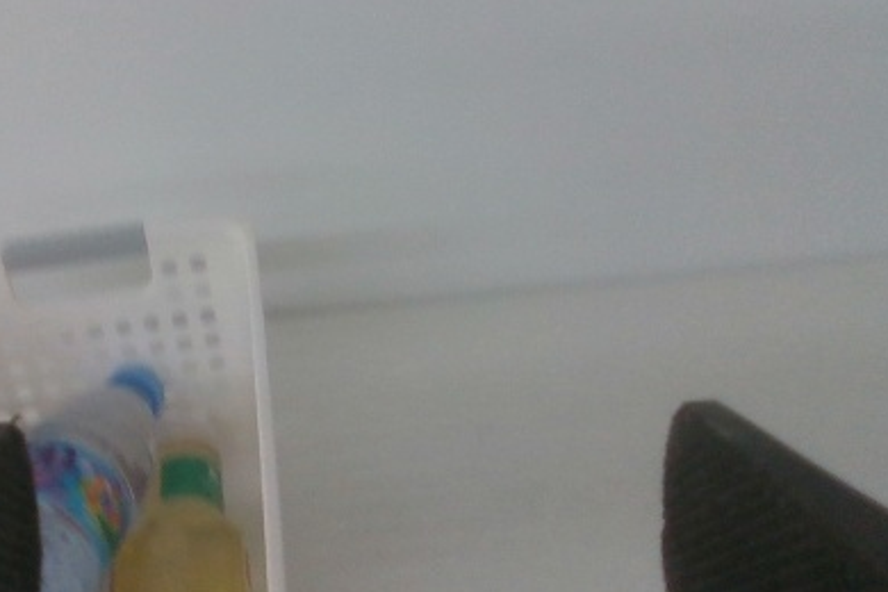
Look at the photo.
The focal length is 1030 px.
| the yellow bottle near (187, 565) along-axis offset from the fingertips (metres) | 0.26 |
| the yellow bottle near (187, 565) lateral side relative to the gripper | left |
